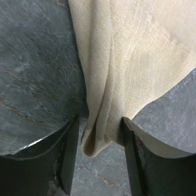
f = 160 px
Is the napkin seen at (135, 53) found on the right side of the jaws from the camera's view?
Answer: Yes.
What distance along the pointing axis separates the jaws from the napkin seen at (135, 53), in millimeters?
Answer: 59mm.
